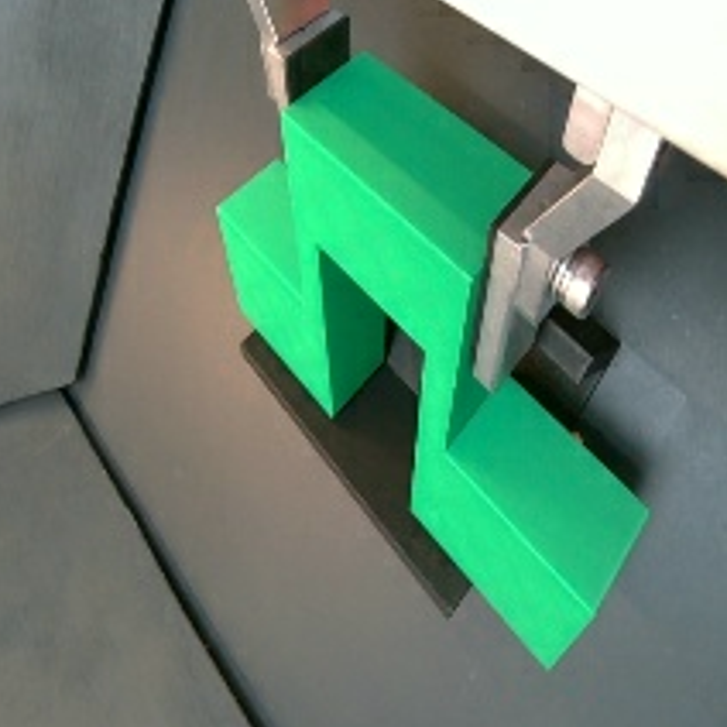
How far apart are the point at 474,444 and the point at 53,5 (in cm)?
28.7

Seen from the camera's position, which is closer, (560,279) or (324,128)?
(560,279)

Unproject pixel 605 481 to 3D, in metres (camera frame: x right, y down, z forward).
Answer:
(0.072, 0.026, 0.157)

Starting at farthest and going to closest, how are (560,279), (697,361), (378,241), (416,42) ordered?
(416,42)
(697,361)
(378,241)
(560,279)

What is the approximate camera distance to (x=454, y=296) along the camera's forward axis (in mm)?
119

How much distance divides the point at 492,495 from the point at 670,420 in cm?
7.1

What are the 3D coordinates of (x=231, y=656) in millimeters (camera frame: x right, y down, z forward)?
(-76, 127, 308)

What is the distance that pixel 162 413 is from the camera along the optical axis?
328 millimetres

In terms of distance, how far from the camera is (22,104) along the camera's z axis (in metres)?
0.304

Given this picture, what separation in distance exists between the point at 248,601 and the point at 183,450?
7.8 cm

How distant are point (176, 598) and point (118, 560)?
0.140ft

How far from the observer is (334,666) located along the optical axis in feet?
0.866

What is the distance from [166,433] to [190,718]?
12.3cm

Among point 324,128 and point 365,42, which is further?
point 365,42

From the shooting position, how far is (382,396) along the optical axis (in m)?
0.221

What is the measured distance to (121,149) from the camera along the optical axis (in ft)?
1.042

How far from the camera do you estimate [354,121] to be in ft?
0.450

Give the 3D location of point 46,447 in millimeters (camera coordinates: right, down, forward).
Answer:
(-217, 43, 367)

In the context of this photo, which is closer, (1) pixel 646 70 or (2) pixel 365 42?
(1) pixel 646 70

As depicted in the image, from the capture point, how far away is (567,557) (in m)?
0.143

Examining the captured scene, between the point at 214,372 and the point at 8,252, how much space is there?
15.0cm

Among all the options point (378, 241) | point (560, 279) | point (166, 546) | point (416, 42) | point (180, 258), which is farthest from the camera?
point (166, 546)

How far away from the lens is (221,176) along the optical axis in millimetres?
287
